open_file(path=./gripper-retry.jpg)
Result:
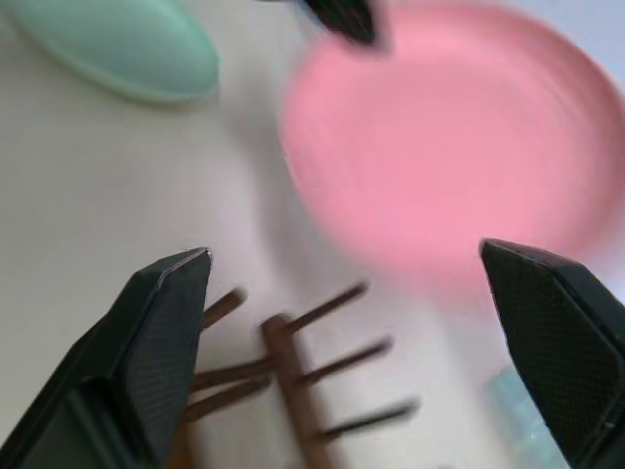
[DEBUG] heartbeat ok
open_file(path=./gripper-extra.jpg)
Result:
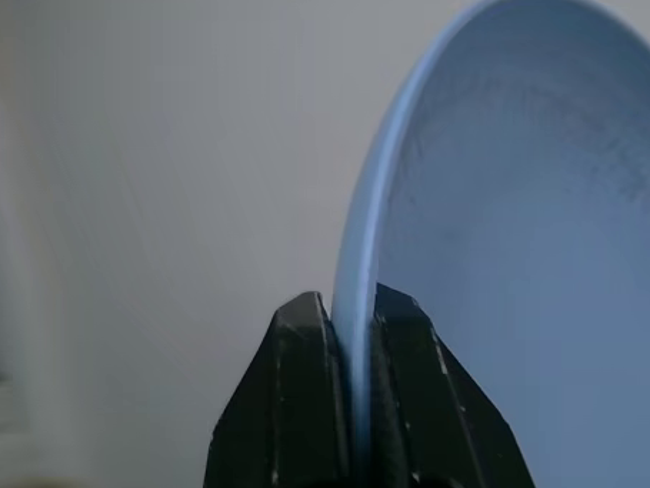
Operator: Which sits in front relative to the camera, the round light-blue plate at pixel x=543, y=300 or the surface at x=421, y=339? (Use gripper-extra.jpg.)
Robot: the surface at x=421, y=339
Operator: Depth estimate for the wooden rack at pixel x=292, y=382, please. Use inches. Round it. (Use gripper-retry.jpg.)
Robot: 10 inches
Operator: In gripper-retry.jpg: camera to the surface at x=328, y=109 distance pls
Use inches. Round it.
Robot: 10 inches
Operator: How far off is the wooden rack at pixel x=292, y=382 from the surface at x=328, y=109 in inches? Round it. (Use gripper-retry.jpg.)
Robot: 7 inches
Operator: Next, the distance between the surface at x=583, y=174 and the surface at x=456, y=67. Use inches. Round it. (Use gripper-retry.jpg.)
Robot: 4 inches
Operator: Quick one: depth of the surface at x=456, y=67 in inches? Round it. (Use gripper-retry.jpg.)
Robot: 10 inches
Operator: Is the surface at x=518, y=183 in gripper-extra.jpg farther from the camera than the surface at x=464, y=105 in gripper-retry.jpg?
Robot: no
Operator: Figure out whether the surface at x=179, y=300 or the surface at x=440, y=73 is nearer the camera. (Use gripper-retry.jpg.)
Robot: the surface at x=179, y=300
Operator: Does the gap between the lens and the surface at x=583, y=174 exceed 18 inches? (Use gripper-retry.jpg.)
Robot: no
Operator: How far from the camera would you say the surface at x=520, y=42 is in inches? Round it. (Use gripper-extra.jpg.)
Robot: 5 inches
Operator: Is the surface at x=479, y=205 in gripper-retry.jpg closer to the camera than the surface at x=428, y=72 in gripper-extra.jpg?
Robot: no
